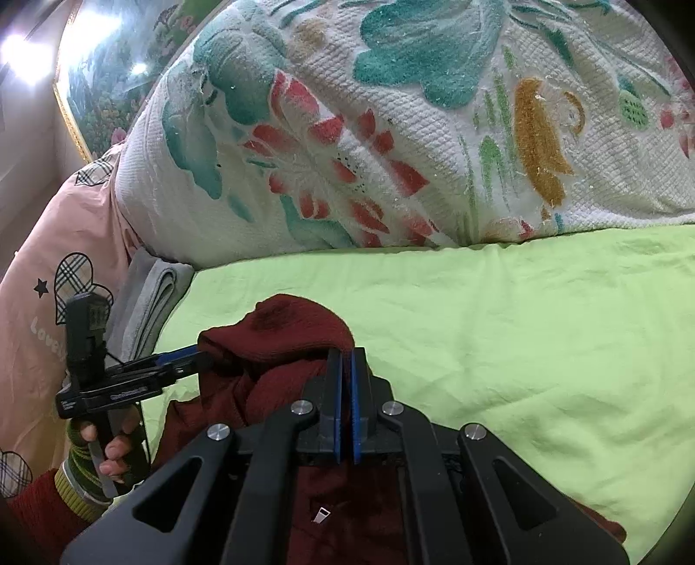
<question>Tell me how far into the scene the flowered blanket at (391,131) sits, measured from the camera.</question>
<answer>about 213 millimeters</answer>
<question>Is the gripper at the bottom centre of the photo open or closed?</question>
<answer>Closed, or very nearly so.</answer>
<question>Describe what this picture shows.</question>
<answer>A gripper is over a dark red garment on a bed with a light green sheet, with a flowered blanket behind it and a hand holding another gripper device on the left.</answer>
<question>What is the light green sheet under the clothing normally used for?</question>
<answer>It is normally used to cover a bed's mattress.</answer>
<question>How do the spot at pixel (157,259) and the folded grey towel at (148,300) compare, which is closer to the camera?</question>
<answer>the folded grey towel at (148,300)</answer>
